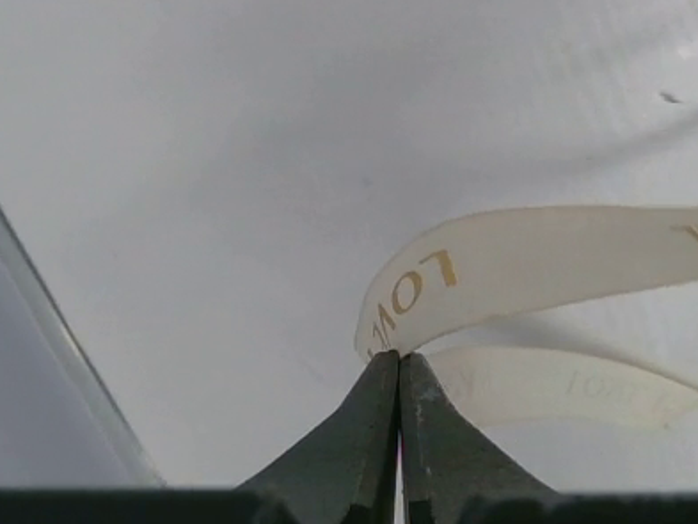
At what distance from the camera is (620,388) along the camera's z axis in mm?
263

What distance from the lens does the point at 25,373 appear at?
16.58 inches

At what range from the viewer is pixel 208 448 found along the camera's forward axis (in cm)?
35.4

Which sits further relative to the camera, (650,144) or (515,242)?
(515,242)

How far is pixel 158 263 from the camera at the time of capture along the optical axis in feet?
1.069

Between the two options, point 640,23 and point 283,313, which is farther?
point 283,313

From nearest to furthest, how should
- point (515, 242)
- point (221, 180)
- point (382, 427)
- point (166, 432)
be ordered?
point (382, 427) < point (515, 242) < point (221, 180) < point (166, 432)

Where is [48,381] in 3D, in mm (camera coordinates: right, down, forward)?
(-179, 71, 428)

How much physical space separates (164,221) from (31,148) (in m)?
0.073

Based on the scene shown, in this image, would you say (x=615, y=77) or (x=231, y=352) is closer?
(x=615, y=77)

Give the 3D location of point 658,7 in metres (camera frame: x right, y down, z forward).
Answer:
(0.099, -0.082, 0.218)

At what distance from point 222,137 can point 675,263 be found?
0.183 m

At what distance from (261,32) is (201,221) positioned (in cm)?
8.5

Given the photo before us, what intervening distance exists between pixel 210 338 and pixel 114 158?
90mm

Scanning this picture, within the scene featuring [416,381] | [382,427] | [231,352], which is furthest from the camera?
[231,352]

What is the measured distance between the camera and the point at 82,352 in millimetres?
367

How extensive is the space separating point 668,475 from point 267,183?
0.661 ft

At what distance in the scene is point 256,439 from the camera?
0.340 metres

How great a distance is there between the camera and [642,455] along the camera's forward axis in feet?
0.883

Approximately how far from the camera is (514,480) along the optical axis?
7.8cm

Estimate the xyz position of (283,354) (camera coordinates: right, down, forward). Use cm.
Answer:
(-2.9, 4.2, 31.7)

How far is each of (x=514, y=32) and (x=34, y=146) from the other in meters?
0.221

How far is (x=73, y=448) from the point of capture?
1.394 feet
